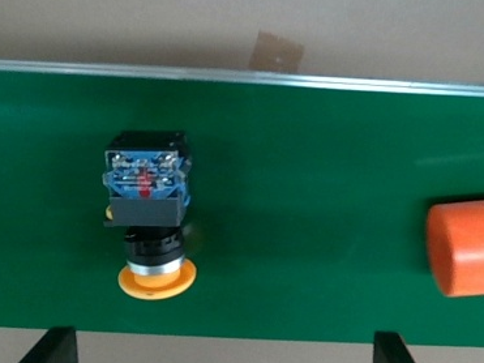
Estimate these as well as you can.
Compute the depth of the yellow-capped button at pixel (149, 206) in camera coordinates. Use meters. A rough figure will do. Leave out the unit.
0.22

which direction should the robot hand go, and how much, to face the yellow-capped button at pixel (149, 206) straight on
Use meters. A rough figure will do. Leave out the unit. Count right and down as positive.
[-0.04, -0.03]

